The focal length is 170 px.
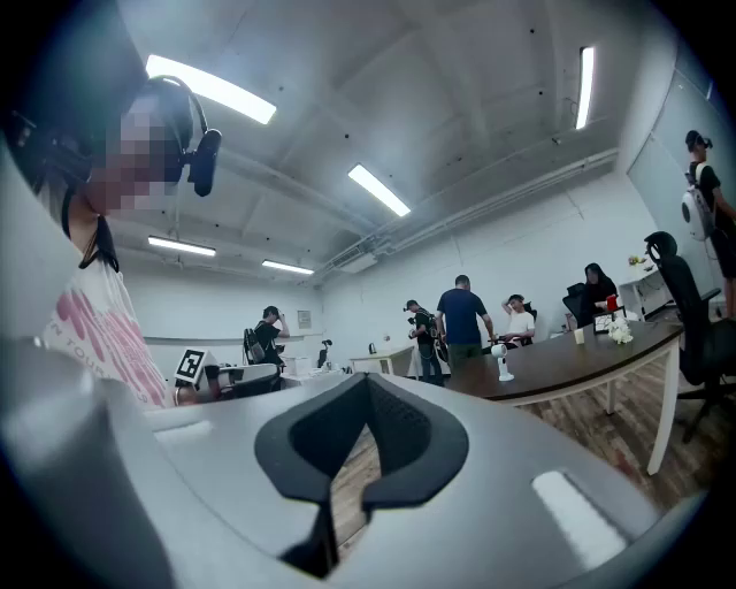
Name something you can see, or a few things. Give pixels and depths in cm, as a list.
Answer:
- fan (503, 366): 68.6 cm

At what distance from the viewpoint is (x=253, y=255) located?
356.2 cm

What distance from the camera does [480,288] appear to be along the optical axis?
2.839m

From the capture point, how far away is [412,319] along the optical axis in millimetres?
2961

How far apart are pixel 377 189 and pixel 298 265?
9.422 ft

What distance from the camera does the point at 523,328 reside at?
6.450 ft

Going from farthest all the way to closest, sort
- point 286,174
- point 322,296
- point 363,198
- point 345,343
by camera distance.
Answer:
point 322,296
point 345,343
point 363,198
point 286,174

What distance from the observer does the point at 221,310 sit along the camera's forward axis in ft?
10.988

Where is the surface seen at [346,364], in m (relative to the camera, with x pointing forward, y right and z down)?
(4.680, -0.639, 2.183)

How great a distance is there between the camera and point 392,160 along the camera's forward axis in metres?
2.483

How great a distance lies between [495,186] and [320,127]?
3169 millimetres

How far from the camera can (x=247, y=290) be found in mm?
3950

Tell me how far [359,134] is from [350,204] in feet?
4.441

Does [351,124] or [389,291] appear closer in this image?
[351,124]

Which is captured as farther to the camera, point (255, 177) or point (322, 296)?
point (322, 296)

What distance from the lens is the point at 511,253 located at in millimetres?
2534

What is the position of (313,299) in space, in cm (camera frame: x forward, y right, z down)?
(546.3, -180.3, 40.4)

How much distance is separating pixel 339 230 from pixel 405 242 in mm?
1457
